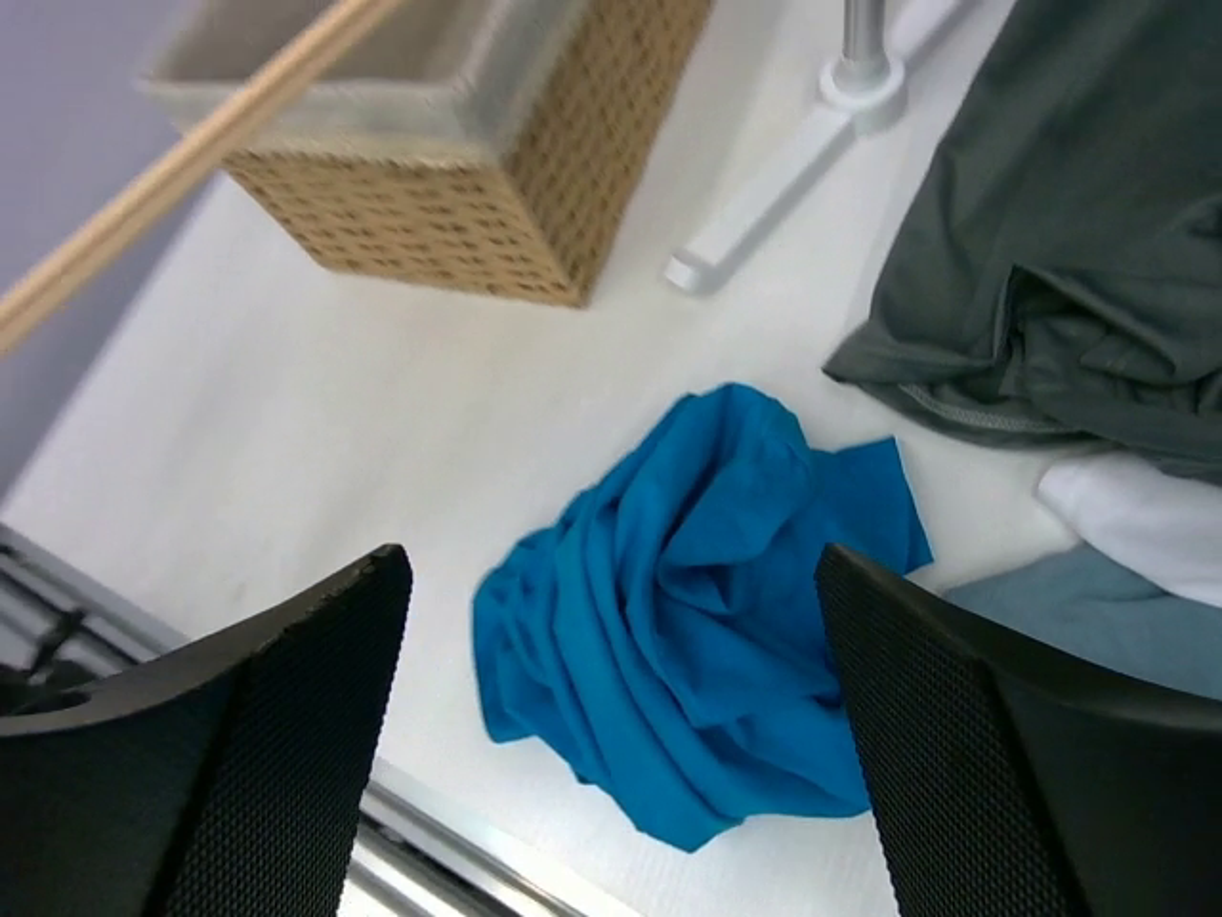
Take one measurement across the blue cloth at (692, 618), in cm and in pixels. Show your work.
True size ≈ 20.8 cm
Edges: (639, 828), (751, 389)
Size in the image = √((751 − 639)² + (828 − 389)²) = 453 px
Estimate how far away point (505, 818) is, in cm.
40.2
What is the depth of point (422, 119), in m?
0.373
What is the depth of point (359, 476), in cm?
51.6
